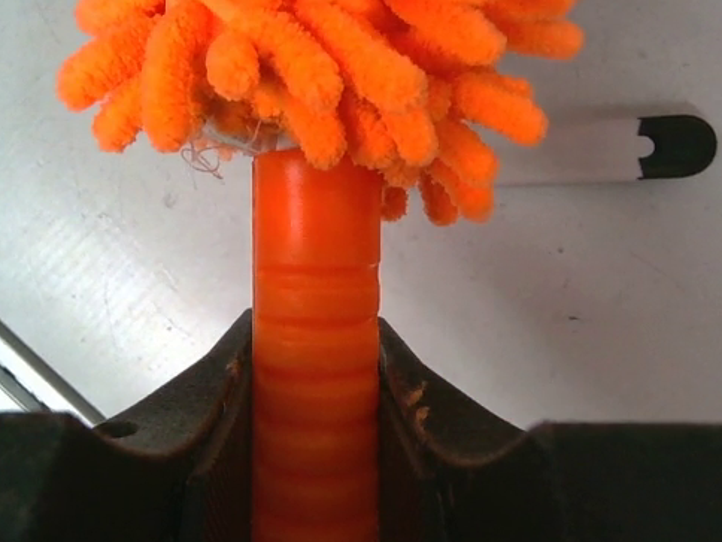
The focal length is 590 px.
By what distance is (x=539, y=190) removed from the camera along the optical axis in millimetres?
279

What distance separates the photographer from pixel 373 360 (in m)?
0.110

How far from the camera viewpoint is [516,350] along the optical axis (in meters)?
0.282

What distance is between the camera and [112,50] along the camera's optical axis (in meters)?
0.090

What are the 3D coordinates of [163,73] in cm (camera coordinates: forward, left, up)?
(8.5, 2.9, 2.9)

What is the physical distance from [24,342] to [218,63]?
253 millimetres

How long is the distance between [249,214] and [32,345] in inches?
4.97

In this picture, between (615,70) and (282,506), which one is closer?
(282,506)

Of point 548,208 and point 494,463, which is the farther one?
point 548,208

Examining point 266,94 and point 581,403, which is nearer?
point 266,94

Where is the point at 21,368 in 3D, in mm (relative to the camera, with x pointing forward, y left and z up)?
(281, 168, -48)

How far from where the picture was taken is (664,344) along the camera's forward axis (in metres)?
0.282

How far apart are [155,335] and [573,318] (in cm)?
19.9

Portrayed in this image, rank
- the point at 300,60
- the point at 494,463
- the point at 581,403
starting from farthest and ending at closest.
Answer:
the point at 581,403 > the point at 300,60 > the point at 494,463

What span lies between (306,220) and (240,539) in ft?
0.175

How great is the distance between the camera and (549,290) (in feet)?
0.921

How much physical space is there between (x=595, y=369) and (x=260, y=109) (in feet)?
0.780

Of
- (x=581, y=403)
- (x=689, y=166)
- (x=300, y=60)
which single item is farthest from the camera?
(x=581, y=403)

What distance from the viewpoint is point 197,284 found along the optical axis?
0.920ft

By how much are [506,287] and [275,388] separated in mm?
193

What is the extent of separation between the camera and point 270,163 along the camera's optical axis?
0.345 ft

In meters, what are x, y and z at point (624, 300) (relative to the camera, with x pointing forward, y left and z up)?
(0.281, -0.122, -0.014)

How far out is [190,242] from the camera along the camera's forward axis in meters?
0.279
